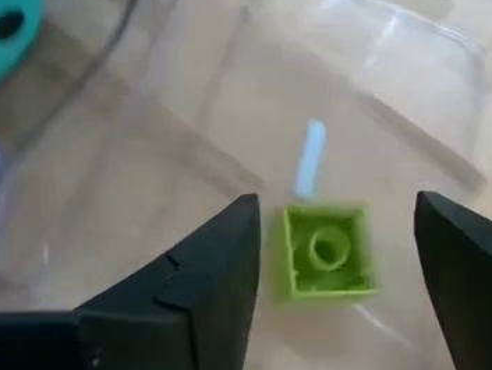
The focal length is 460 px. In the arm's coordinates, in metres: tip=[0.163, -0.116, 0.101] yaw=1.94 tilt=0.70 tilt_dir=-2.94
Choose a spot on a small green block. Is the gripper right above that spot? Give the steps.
Small green block: pixel (328, 250)
Going straight down, the gripper lands at: (299, 254)
Gap right in the picture: about 0.014 m
Gap up in the picture: about 0.002 m
Picture right, in the arm's axes = (cos(yaw), sin(yaw)) = (cos(1.94), sin(1.94)) = (-0.361, 0.933)
Picture up, in the arm's axes = (-sin(yaw), cos(yaw)) = (-0.933, -0.361)
Move = gap right * picture right + gap up * picture up = 0.014 * (-0.361, 0.933) + 0.002 * (-0.933, -0.361) = (-0.007, 0.012) m
New position = tip + move = (0.163, -0.116) + (-0.007, 0.012) = (0.156, -0.104) m
Length of the move = sqrt((-0.007)^2 + 0.012^2) = 0.014 m
Lined up (within 0.02 m)? 0.014 < 0.02, so yes
